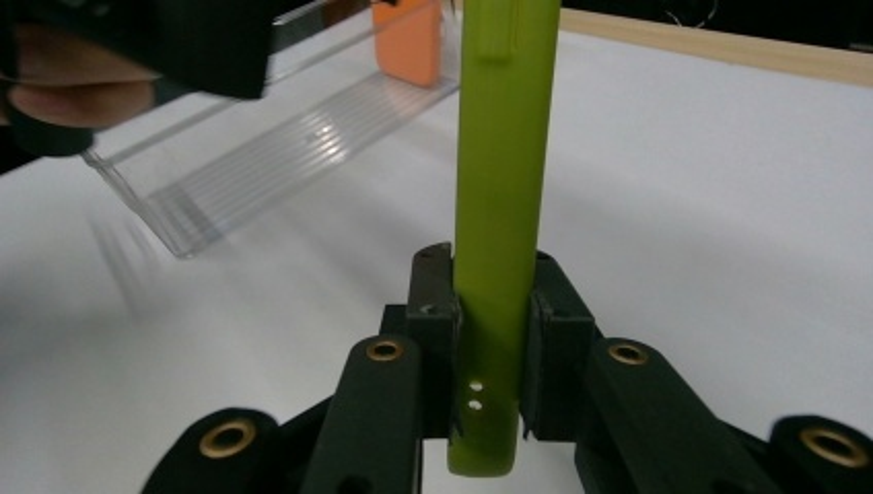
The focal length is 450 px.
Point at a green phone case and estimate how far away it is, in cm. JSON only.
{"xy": [511, 25], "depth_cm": 6.8}
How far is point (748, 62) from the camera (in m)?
0.362
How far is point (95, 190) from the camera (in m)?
0.352
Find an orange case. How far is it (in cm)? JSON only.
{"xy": [404, 23], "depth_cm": 34.3}
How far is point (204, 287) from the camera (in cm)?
25.5
